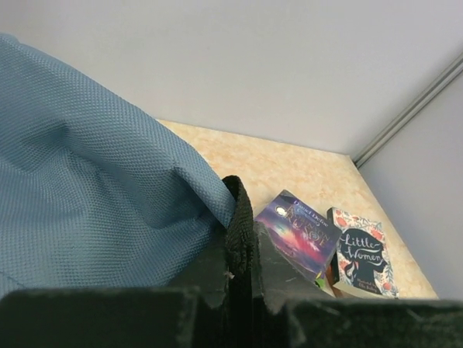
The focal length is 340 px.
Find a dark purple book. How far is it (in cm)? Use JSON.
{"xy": [303, 234], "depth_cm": 64.3}
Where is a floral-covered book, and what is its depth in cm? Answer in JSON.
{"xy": [361, 264], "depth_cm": 68.0}
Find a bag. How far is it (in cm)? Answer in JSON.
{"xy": [66, 198], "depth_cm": 14.6}
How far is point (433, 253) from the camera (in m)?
0.914
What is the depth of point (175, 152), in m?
0.134
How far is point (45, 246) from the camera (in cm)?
13.3
